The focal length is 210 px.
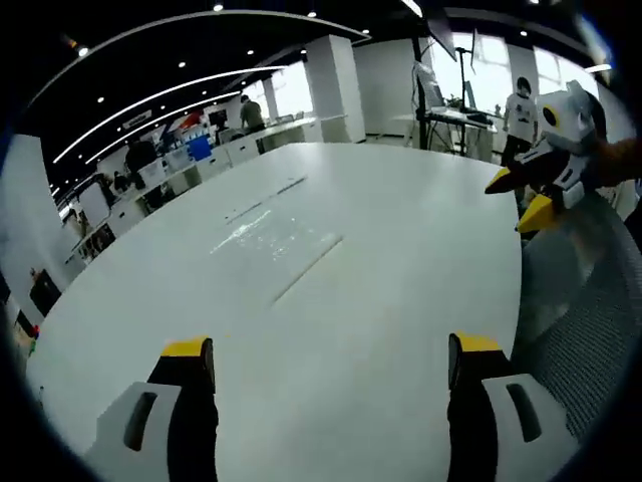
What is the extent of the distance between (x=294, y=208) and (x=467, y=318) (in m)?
0.40

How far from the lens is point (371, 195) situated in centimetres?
46.4

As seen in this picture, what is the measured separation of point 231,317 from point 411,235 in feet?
0.99

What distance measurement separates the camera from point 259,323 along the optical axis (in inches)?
9.53

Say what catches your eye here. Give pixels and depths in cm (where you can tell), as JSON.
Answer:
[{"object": "grey mesh chair", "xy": [587, 311]}, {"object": "resealable bag", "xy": [263, 226], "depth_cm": 43.2}, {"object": "big white table", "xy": [401, 221], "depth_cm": 36.6}]

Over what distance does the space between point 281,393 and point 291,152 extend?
3.437 feet

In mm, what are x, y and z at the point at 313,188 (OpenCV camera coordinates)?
(-35, -142, 551)

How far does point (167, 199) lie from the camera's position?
279.7 centimetres

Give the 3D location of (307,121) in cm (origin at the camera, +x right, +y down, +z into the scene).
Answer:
(-31.0, -196.3, 305.8)

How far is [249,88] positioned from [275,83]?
1.16 metres

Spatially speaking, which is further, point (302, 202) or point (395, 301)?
point (302, 202)

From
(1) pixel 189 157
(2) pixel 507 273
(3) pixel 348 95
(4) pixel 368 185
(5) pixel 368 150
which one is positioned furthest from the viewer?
(3) pixel 348 95

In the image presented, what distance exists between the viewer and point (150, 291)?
31.6 centimetres

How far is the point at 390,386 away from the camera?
159mm

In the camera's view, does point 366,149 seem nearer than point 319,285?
No

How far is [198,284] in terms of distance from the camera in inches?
12.40

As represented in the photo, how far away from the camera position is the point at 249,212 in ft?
1.65

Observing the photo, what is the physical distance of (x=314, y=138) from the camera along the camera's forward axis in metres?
3.03
